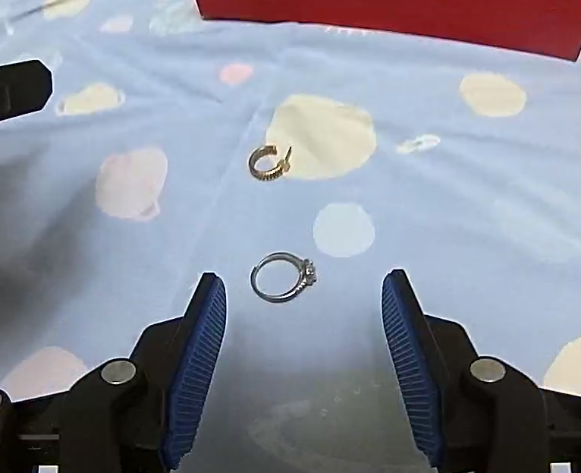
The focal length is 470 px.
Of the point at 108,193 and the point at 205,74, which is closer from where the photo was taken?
the point at 108,193

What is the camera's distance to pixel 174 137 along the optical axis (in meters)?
0.224

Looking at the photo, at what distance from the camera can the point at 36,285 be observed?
0.191 meters

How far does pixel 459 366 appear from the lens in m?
0.084

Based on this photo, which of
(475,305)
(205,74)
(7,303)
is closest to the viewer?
(475,305)

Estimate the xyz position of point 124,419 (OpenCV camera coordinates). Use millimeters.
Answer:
(-28, 33, 73)

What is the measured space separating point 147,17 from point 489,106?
9.29 inches

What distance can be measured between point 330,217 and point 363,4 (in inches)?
5.01

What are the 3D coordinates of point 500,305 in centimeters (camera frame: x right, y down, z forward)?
(7.5, 2.7, 15.7)

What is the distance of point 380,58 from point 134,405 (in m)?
0.212

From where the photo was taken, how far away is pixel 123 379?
8.0 centimetres

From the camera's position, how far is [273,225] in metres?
0.190

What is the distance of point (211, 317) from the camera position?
0.112m

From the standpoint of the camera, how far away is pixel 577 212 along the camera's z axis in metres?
0.168

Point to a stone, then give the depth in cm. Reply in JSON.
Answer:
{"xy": [284, 277], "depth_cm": 17.8}

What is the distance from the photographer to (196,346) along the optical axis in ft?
0.319

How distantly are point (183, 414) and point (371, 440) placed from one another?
8.3 cm

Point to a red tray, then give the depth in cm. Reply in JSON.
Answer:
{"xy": [378, 2], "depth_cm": 22.6}

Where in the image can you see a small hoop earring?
(269, 162)

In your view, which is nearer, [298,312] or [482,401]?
[482,401]
